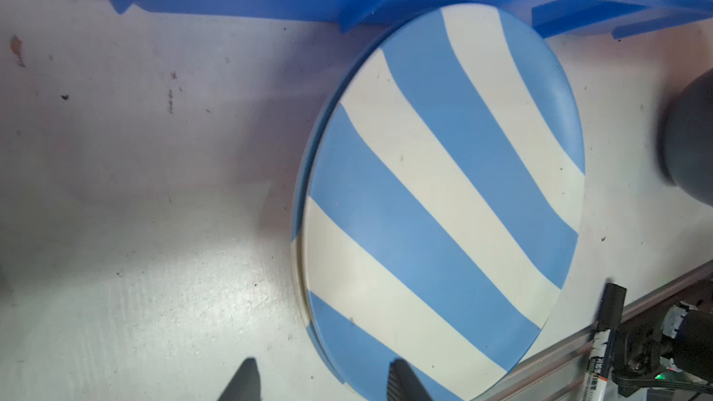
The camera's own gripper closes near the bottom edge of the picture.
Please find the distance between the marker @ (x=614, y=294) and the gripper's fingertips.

approx. 35.2 centimetres

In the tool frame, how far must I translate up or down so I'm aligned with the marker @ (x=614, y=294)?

down 13.3 centimetres

